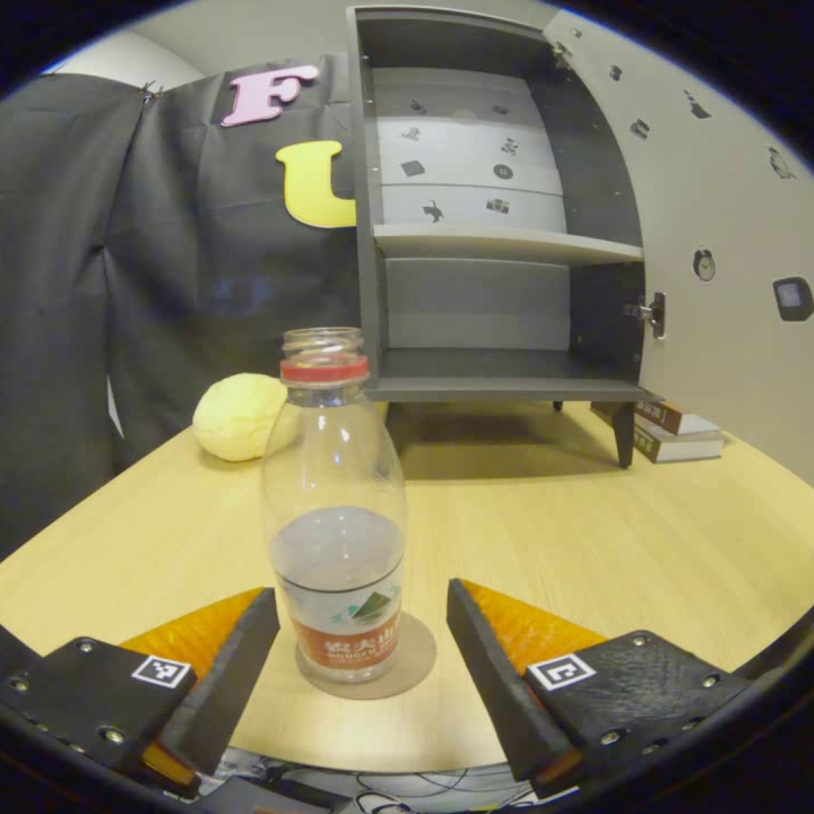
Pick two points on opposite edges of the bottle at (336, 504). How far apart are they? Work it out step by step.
Actual span ≈ 5.7 cm
Edge pixels: (264, 510), (404, 500)
Span in pixels = √((404 − 264)² + (510 − 500)²) = 140 px
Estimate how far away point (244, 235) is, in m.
0.734
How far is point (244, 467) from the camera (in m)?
0.510
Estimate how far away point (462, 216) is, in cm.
57.9
